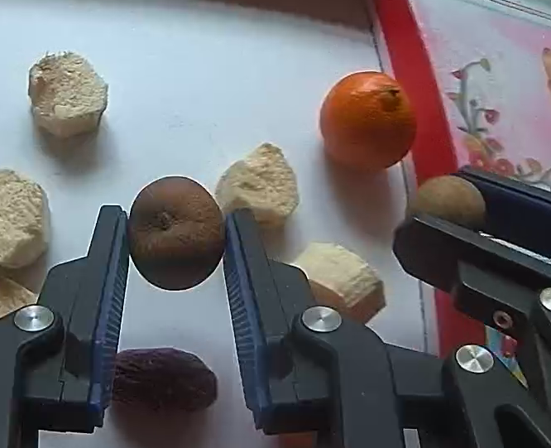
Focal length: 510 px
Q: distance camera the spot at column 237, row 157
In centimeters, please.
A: The spot at column 237, row 157 sits about 17.4 centimeters away.
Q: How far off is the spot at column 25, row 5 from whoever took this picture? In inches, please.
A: I'd say 6.6 inches.
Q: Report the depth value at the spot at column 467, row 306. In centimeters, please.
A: Somewhere near 12.0 centimeters.
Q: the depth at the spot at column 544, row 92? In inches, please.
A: 9.6 inches from the camera.
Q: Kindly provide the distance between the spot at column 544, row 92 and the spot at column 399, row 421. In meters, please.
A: Close to 0.238 meters.
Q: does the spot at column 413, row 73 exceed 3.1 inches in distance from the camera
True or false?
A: true
